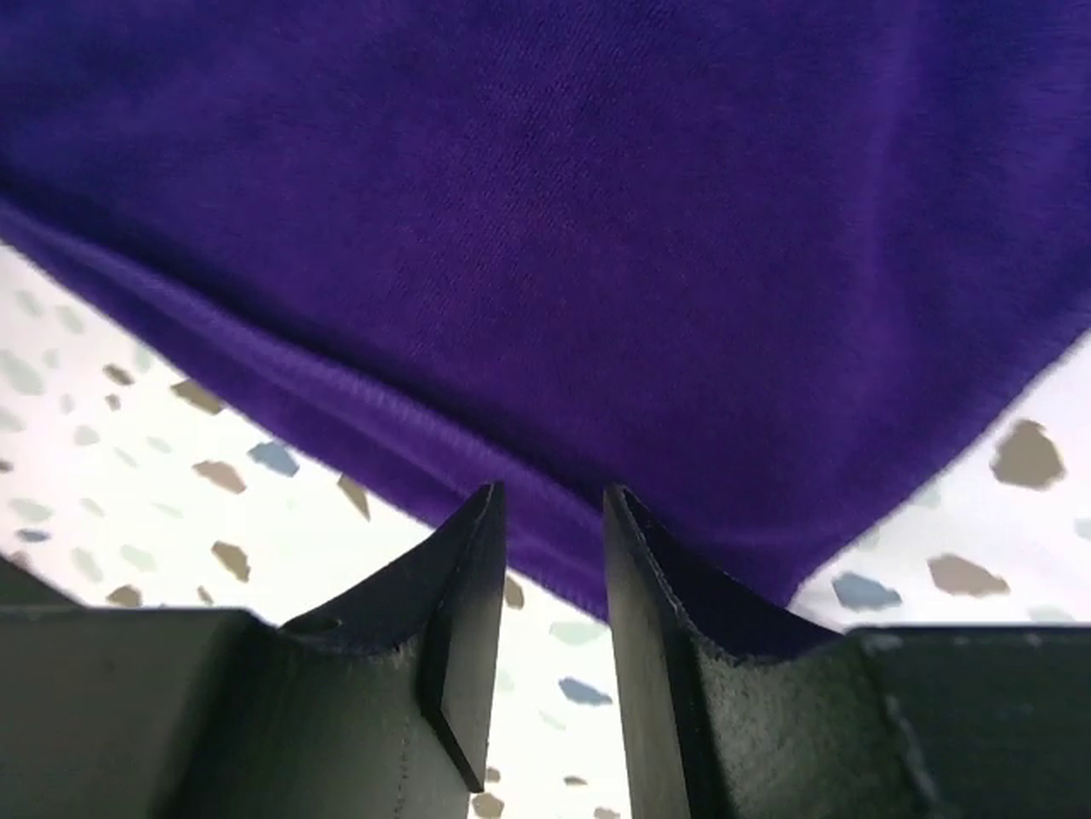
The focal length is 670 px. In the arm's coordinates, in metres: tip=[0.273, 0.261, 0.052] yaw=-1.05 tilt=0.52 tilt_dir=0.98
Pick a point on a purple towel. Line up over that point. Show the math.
Purple towel: at (728, 256)
Going straight down, the gripper lands at: (589, 428)
Offset right in the picture ≈ 0.034 m
Offset up in the picture ≈ 0.049 m
Picture right, in the arm's axes = (cos(yaw), sin(yaw)) = (cos(-1.05), sin(-1.05)) = (0.498, -0.867)
Picture up, in the arm's axes = (-sin(yaw), cos(yaw)) = (0.867, 0.498)
Move = offset right × picture right + offset up × picture up = 0.034 × (0.498, -0.867) + 0.049 × (0.867, 0.498) = (0.059, -0.005) m
New position = tip + move = (0.273, 0.261) + (0.059, -0.005) = (0.332, 0.256) m
Length of the move = √(0.059² + (-0.005)²) = 0.059 m
Already lined up (within 0.02 m)? 0.059 ≥ 0.02, so no
